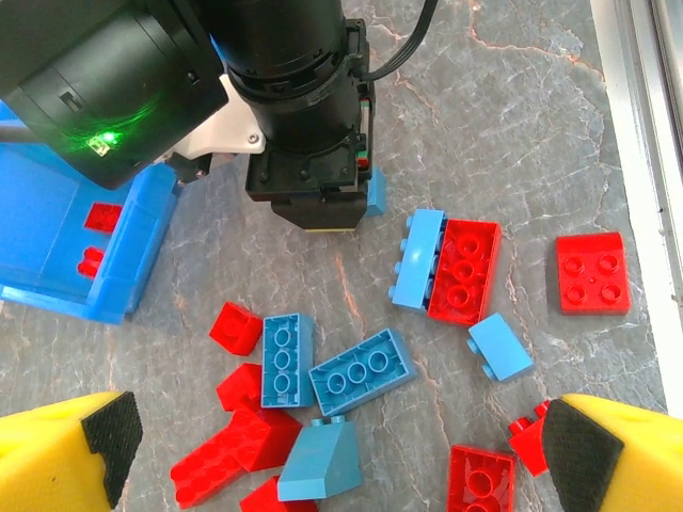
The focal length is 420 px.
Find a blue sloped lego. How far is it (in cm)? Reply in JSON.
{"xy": [326, 462], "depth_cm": 24.1}
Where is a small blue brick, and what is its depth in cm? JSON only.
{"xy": [501, 346], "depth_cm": 22.2}
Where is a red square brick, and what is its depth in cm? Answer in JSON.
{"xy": [592, 273], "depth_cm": 22.4}
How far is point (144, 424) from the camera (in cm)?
37.1
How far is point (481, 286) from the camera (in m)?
0.25
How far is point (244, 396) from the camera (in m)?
0.29
